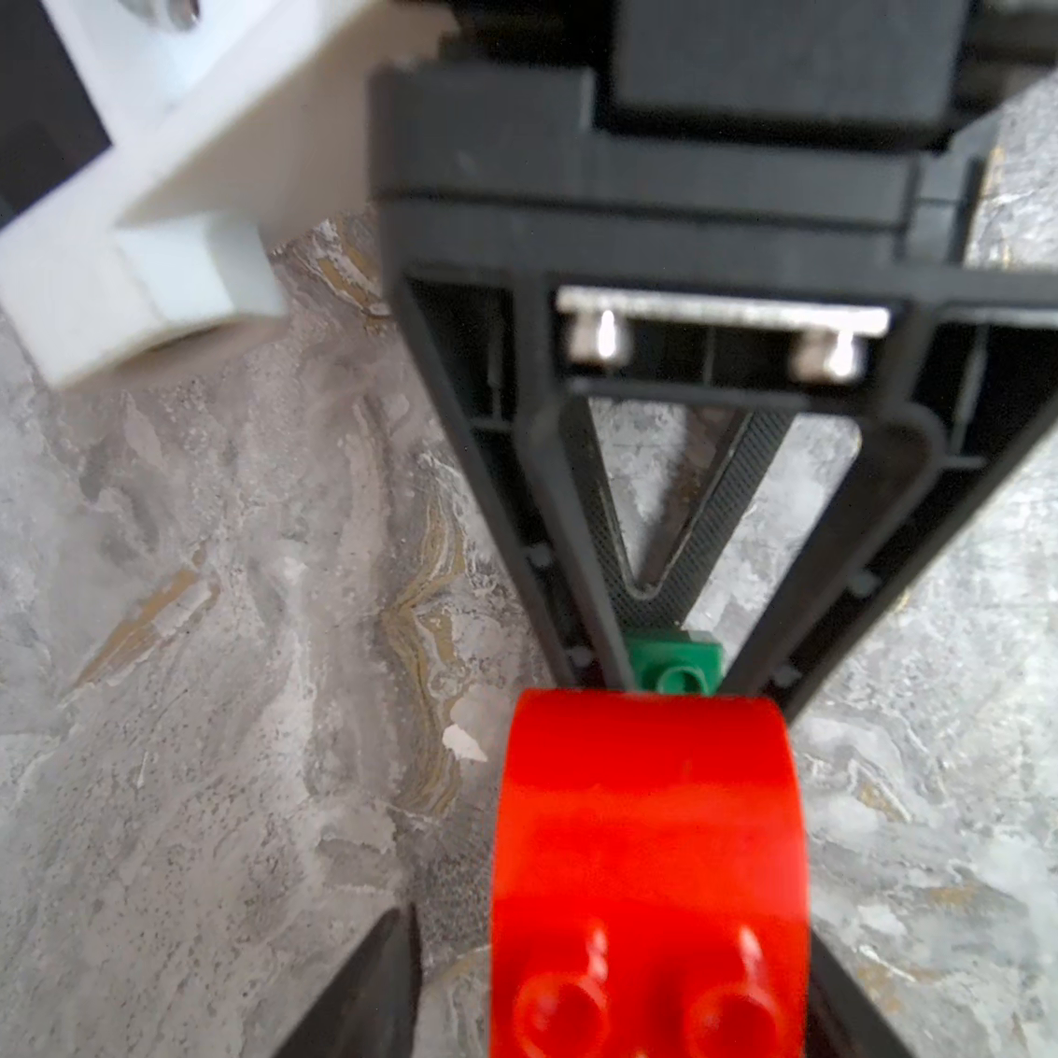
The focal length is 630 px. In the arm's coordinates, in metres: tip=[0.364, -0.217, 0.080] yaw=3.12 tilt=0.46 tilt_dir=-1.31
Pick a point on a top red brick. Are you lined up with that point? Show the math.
Top red brick: at (643, 874)
Where the gripper would land: (587, 929)
Error right in the picture ≈ 0.010 m
Error up in the picture ≈ 0.020 m
Picture right, in the arm's axes = (cos(yaw), sin(yaw)) = (cos(3.12), sin(3.12)) = (-1.000, 0.022)
Picture up, in the arm's axes = (-sin(yaw), cos(yaw)) = (-0.022, -1.000)
Move = error right × picture right + error up × picture up = 0.010 × (-1.000, 0.022) + 0.020 × (-0.022, -1.000) = (-0.010, -0.020) m
New position = tip + move = (0.364, -0.217) + (-0.010, -0.020) = (0.354, -0.237) m
Distance to move = √((-0.010)² + (-0.020)²) = 0.022 m
Lined up (within 0.02 m)? 0.022 ≥ 0.02, so no
